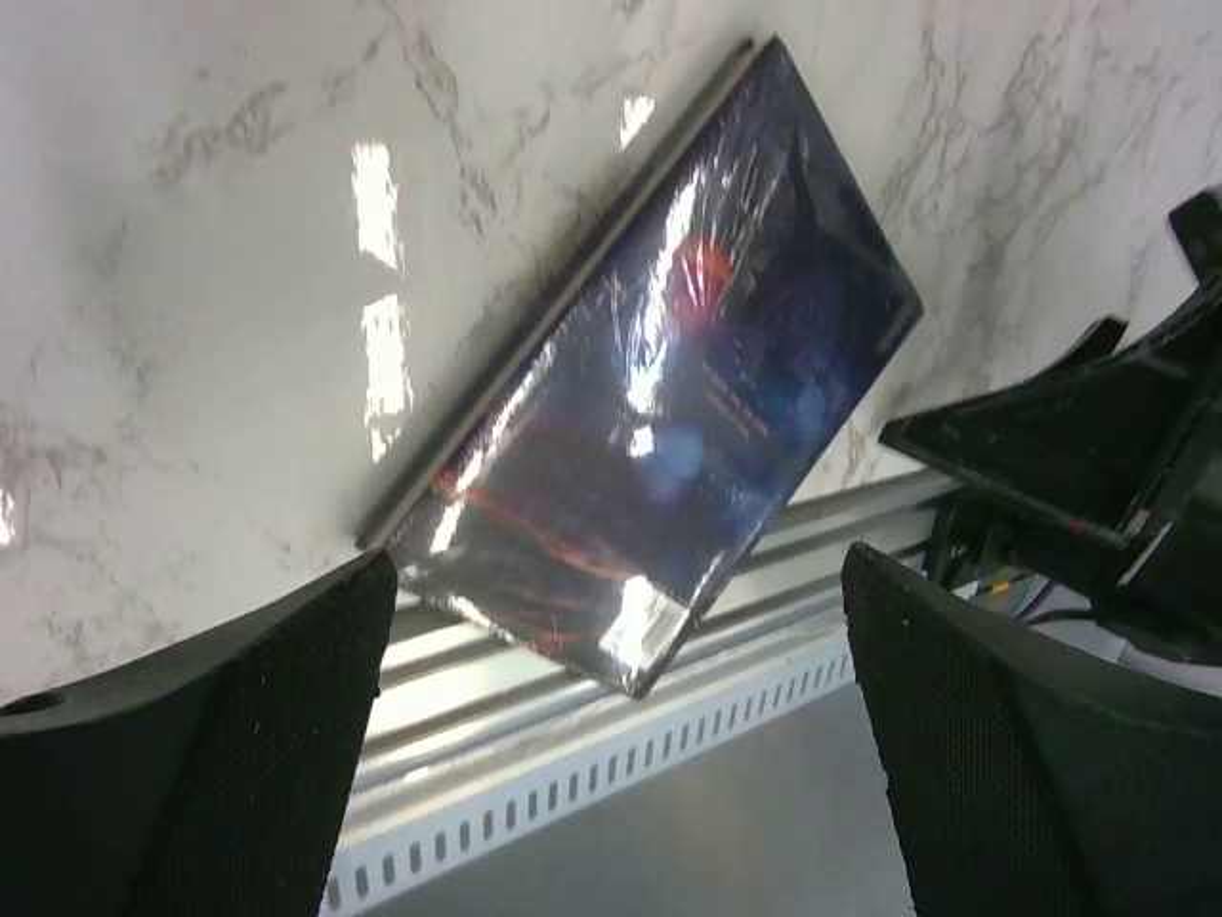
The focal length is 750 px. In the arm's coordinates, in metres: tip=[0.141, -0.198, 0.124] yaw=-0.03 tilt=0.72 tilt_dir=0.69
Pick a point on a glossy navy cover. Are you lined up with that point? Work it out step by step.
Glossy navy cover: pixel (596, 511)
Spot straight below the gripper: (411, 392)
Error right in the image ≈ 0.056 m
Error up in the image ≈ -0.049 m
Image right, in the arm's axes = (cos(yaw), sin(yaw)) = (cos(-0.03), sin(-0.03)) = (1.000, -0.030)
Image up, in the arm's axes = (-sin(yaw), cos(yaw)) = (0.030, 1.000)
Move = error right × image right + error up × image up = 0.056 × (1.000, -0.030) + (-0.049) × (0.030, 1.000) = (0.055, -0.051) m
Target = tip + move = (0.141, -0.198) + (0.055, -0.051) = (0.196, -0.249) m
Length of the move = √(0.055² + (-0.051)²) = 0.075 m
Lined up (within 0.02 m)? 0.075 ≥ 0.02, so no
